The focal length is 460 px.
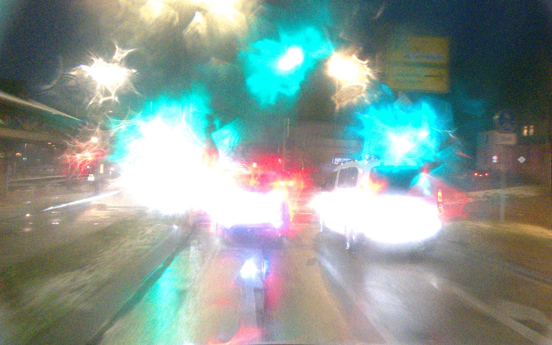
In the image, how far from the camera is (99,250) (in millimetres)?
8516

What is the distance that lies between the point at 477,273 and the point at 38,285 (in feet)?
22.2

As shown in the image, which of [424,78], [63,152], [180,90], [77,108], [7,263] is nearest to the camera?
[7,263]

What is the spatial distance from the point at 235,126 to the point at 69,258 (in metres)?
48.4

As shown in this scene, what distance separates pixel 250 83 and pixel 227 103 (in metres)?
3.88

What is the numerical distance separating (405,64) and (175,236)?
41.1 feet

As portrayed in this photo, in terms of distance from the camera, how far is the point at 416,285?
27.4 ft

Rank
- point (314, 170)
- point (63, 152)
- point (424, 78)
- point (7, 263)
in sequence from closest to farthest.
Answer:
point (7, 263)
point (424, 78)
point (63, 152)
point (314, 170)

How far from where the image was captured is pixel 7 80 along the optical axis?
29.7 metres

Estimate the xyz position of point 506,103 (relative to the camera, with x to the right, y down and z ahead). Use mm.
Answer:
(6281, -1764, 12925)

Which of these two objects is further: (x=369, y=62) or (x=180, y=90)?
(x=180, y=90)

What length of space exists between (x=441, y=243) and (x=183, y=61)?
13.5m

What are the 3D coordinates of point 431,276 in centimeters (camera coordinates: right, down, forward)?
(239, 160, 733)

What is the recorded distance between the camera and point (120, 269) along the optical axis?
6.65 metres

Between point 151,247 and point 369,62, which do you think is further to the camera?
point 369,62

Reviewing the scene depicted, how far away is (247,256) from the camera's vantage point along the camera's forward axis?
10024mm

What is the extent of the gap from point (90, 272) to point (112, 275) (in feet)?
1.00

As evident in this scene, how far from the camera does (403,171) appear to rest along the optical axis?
8.40 metres

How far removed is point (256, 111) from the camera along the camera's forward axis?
5514cm

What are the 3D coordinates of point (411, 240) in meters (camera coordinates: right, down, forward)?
(2.34, 1.20, 8.30)

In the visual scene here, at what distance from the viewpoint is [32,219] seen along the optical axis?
1492 centimetres

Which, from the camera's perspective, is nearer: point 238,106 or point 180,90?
point 180,90

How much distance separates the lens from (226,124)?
55.8 m
